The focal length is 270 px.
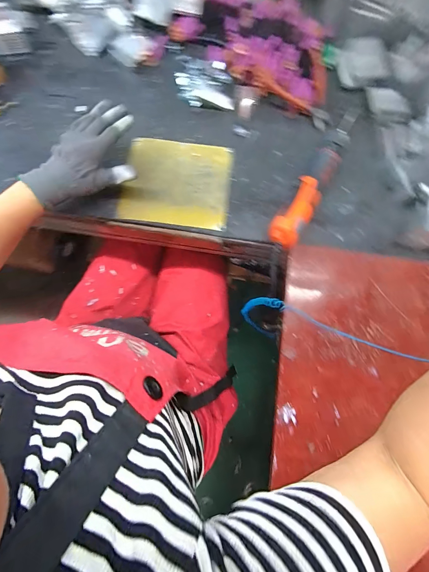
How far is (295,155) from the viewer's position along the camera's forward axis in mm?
466

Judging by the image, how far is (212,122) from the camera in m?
0.485

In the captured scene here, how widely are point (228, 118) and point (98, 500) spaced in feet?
1.773

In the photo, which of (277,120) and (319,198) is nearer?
(319,198)

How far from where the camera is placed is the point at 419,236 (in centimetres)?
40.5

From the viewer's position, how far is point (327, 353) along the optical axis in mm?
382

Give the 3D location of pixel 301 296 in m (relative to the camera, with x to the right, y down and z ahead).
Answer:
(0.130, 0.015, 0.401)

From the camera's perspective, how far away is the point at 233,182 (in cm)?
45.9

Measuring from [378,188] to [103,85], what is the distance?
21.10 inches

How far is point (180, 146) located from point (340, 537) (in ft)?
1.720

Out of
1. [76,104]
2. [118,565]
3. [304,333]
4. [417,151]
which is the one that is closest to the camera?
[118,565]

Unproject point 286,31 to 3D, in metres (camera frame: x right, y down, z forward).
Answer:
(0.142, -0.505, 0.513)

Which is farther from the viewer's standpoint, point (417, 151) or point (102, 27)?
point (102, 27)

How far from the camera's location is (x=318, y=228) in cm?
42.2

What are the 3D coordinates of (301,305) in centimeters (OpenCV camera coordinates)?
(12.9, 2.8, 39.8)

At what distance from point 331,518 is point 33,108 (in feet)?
2.266

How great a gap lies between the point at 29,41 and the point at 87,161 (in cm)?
39.2

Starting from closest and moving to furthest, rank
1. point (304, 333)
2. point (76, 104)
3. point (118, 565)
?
point (118, 565) < point (304, 333) < point (76, 104)

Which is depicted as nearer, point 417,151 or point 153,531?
point 153,531

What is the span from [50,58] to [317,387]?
75.2 cm

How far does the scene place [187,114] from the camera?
491mm

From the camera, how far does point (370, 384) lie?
1.233 ft

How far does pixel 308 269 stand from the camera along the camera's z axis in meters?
0.409
